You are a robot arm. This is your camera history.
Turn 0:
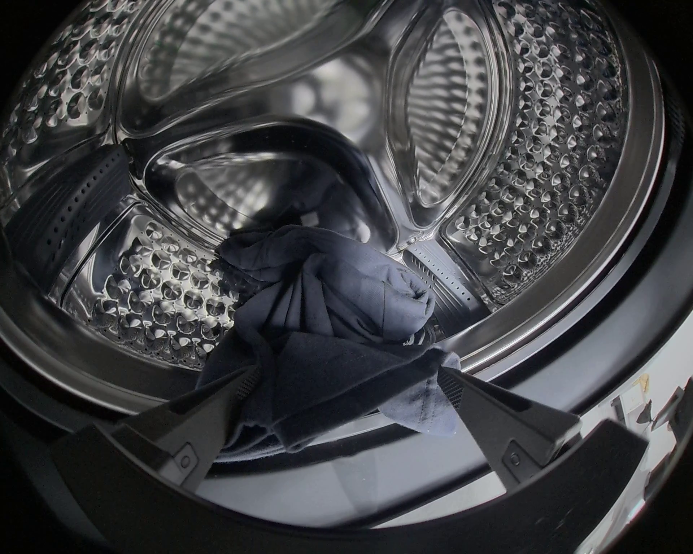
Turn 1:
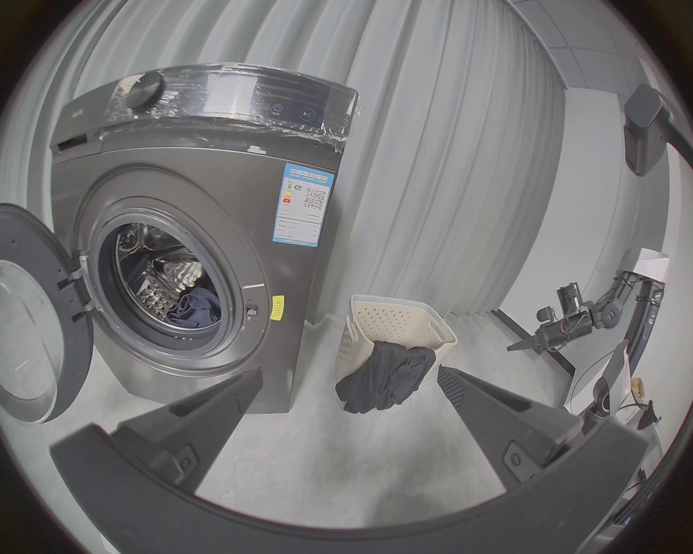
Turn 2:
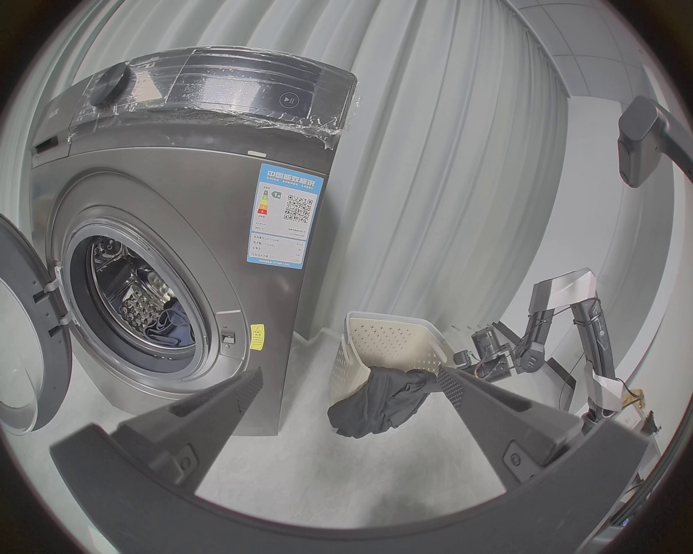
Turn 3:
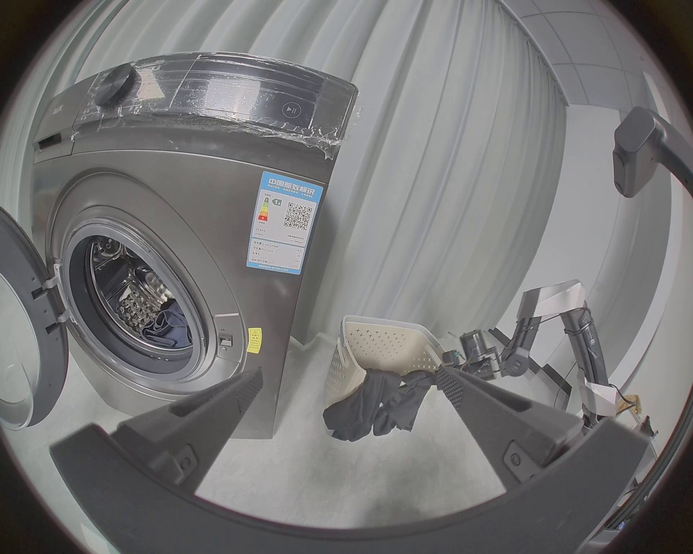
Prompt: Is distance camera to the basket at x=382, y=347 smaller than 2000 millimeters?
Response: yes

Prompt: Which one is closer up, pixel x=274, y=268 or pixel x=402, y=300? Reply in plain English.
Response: Pixel x=274, y=268 is in front.

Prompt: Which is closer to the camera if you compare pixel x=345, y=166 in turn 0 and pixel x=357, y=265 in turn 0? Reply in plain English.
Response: Pixel x=357, y=265 in turn 0, I think.

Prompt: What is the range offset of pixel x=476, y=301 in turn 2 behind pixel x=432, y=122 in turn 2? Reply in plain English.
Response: Pixel x=476, y=301 in turn 2 is farther by 647 millimeters.

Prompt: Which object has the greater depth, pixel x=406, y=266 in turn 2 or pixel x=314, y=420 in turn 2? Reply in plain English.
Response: My answer is pixel x=406, y=266 in turn 2.

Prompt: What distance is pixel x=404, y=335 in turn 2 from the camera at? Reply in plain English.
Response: 732 millimeters, roughly.

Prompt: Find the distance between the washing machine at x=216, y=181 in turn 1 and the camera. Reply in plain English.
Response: 200 millimeters.

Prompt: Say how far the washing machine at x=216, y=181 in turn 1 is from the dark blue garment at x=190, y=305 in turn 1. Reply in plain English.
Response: Roughly 386 millimeters.

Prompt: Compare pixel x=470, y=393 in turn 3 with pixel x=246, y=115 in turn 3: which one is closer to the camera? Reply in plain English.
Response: Should be pixel x=470, y=393 in turn 3.

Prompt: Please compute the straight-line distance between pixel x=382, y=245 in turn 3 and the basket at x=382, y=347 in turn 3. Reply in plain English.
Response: The distance is about 439 millimeters.

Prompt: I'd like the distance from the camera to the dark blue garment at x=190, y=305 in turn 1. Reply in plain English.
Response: 415 millimeters, roughly.

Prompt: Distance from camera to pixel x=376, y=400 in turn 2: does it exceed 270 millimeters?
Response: yes

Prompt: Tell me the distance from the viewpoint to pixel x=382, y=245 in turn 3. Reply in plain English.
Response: About 814 millimeters.

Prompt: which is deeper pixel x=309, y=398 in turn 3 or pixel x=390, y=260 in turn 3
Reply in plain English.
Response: pixel x=390, y=260 in turn 3

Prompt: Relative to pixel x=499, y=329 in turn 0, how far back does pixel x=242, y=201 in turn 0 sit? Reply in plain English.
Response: It's 83 millimeters deeper.

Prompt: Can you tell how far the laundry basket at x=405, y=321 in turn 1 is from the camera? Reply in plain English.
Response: Roughly 805 millimeters from the viewpoint.

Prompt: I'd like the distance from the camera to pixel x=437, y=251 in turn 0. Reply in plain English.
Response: I'd estimate 291 millimeters.

